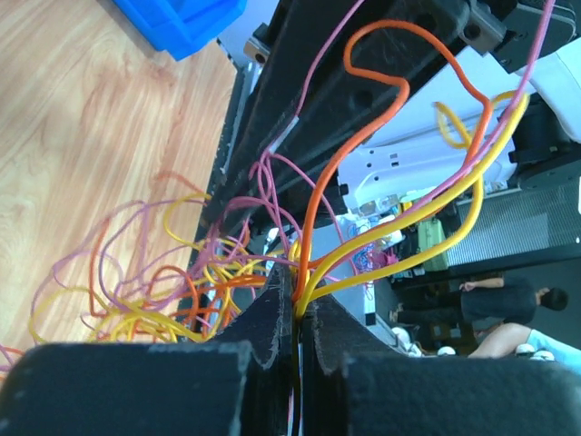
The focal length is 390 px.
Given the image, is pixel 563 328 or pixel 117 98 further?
pixel 563 328

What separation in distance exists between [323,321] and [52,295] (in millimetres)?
278

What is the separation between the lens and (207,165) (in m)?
0.505

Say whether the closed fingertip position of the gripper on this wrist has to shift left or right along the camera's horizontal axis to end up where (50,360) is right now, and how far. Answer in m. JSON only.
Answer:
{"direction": "left", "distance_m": 0.023}

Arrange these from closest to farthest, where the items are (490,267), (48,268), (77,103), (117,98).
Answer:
(48,268), (77,103), (117,98), (490,267)

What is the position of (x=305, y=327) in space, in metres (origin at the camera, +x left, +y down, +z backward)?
(-0.003, 0.024, -0.087)

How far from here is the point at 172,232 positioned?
16.66 inches

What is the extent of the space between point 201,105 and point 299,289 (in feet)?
1.528

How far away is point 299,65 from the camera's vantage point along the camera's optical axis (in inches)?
5.66

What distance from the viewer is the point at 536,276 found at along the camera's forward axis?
340.4 centimetres

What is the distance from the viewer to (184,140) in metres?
0.477

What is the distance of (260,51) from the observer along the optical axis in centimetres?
19.1

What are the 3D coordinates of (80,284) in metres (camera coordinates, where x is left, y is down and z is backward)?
(0.167, 0.053, -0.314)

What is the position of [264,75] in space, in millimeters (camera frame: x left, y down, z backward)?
(10, -53, -148)

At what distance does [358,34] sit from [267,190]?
6.7cm

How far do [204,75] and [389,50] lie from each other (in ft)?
1.524

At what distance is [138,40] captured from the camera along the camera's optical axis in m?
0.446

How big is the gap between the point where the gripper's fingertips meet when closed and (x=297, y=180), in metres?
0.037

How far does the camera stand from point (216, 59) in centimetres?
58.9

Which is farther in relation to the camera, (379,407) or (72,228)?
(72,228)

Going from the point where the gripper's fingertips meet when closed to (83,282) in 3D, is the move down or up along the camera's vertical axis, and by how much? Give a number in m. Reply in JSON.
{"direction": "down", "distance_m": 0.033}

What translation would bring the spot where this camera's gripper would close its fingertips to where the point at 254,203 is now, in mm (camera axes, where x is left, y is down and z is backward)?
(17, -25, -11)

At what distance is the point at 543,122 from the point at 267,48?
1.153 feet

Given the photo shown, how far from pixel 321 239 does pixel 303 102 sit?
0.618 meters

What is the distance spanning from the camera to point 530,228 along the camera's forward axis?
3671 mm

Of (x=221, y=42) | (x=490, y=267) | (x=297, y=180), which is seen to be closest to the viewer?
(x=297, y=180)

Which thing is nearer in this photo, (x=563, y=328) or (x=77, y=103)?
(x=77, y=103)
